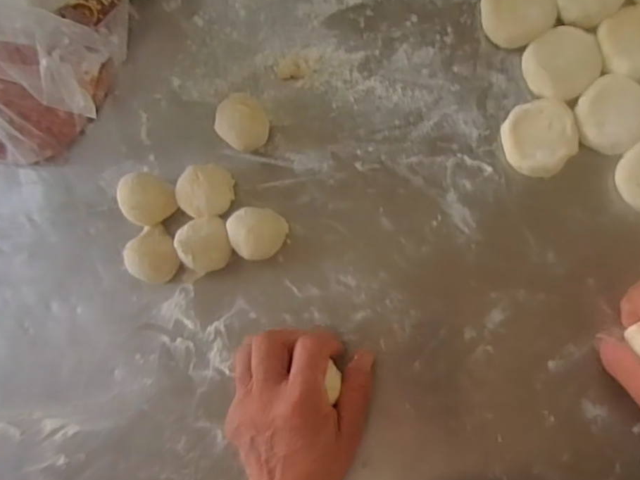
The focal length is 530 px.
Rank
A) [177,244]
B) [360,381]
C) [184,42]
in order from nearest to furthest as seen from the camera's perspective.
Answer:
[360,381] < [177,244] < [184,42]

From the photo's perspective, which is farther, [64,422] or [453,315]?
[64,422]

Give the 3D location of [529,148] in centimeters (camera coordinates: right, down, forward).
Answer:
(16.5, -7.0, 40.9)

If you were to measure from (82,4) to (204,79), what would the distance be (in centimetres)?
10.4

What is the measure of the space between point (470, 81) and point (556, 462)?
31.4 centimetres

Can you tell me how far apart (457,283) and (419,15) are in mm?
228

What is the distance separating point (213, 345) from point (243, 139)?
0.17 metres

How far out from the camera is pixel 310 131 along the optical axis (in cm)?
46.0

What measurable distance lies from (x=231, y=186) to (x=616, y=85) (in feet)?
1.03

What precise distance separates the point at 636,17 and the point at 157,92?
39.6 centimetres

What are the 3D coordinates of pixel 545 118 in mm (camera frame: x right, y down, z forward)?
(176, -92, 406)

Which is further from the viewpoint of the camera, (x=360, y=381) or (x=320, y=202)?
(x=320, y=202)

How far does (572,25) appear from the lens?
42.3cm

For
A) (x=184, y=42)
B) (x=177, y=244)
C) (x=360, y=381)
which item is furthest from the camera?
(x=184, y=42)

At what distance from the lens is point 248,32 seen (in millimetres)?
486

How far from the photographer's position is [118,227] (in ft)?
1.58

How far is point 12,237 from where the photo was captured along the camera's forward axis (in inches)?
19.85

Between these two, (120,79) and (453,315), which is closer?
(453,315)

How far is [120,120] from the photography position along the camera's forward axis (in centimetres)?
50.3

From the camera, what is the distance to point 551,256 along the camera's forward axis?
40.3 centimetres

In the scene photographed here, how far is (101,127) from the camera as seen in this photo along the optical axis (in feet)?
1.64

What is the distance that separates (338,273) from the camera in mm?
434

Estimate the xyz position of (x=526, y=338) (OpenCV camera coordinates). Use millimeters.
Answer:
(164, 78, 393)
